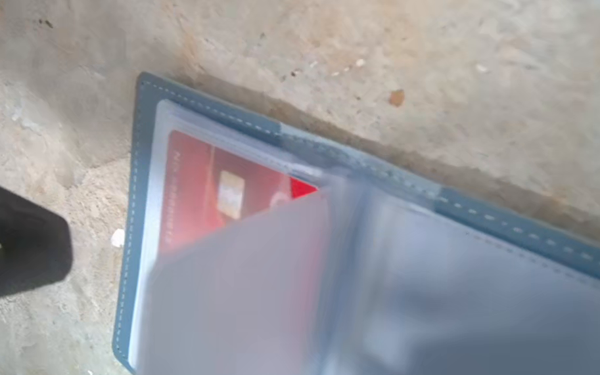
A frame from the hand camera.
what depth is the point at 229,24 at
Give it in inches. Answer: It's about 5.0 in away.
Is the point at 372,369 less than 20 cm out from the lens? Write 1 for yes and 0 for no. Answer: 1
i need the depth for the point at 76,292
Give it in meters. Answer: I'd estimate 0.188 m.
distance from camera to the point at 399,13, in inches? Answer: Roughly 4.0 in.
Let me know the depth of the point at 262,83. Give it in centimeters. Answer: Around 12.3 cm.
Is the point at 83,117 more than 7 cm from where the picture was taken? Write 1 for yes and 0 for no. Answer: 1
